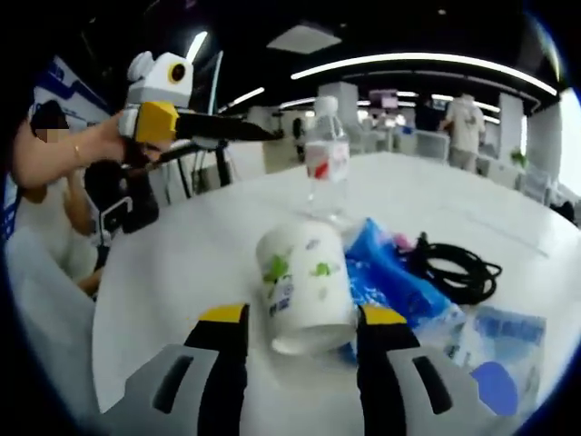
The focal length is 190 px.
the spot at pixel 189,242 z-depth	25 centimeters.
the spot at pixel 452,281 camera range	13 centimeters.
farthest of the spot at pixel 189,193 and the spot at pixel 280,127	The spot at pixel 280,127.
